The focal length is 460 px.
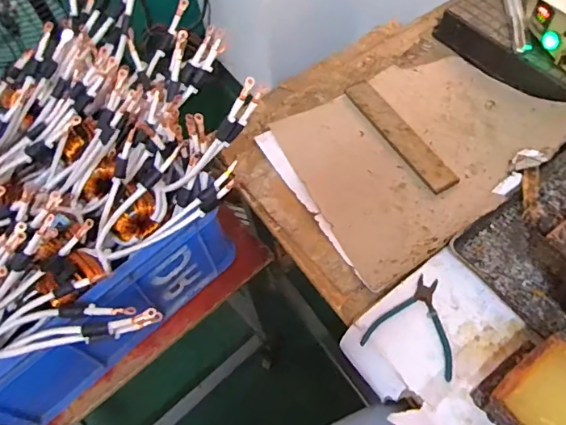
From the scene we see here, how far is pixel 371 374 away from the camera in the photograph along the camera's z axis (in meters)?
0.65

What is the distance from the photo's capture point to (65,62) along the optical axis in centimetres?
76.9

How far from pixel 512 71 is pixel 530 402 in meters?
0.63

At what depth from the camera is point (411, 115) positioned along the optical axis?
2.965ft

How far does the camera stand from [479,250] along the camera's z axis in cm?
70.7

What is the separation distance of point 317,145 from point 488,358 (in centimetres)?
48.3

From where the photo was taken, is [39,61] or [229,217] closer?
[39,61]

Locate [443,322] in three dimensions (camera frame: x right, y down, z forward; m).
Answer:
(0.231, 0.158, 0.646)

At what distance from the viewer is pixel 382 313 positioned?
65.9cm

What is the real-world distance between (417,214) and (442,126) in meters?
0.21

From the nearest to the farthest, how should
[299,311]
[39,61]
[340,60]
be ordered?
[39,61] < [340,60] < [299,311]

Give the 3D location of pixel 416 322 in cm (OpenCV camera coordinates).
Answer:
(19.6, 16.1, 66.0)

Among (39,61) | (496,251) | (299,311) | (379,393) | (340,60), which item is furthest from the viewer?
(299,311)

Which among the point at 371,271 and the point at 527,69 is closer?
the point at 371,271

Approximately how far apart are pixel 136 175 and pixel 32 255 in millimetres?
189

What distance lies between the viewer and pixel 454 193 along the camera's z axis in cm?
79.2

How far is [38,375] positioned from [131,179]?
33.9cm

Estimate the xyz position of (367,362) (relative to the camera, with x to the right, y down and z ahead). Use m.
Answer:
(0.123, 0.217, 0.656)

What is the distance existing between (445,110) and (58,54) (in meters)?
0.70

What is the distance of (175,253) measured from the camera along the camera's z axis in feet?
2.37

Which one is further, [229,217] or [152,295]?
[229,217]

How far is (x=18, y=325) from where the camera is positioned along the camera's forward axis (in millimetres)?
646

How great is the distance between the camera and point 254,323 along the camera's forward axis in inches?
52.07
